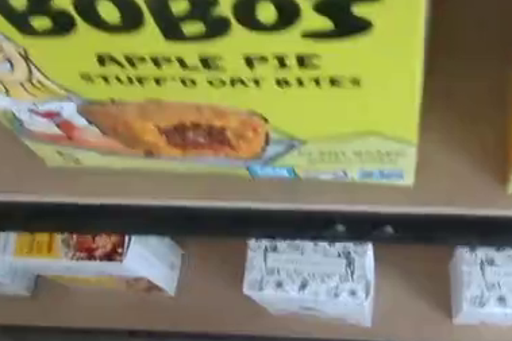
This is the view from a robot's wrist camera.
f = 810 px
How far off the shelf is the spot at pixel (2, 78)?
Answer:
Approx. 0.090 metres
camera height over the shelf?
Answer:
Approx. 0.322 metres
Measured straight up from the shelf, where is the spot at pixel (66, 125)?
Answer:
Approx. 0.053 metres
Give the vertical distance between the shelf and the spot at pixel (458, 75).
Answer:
Approx. 0.000 metres
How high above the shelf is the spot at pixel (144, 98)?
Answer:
Approx. 0.082 metres
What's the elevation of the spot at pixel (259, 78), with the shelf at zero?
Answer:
Approx. 0.098 metres
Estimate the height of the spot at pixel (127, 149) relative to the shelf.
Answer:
Approx. 0.033 metres
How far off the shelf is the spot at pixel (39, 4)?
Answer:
Approx. 0.138 metres
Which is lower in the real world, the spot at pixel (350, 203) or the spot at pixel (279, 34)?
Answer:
The spot at pixel (350, 203)
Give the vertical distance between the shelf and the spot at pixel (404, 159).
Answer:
Approx. 0.031 metres
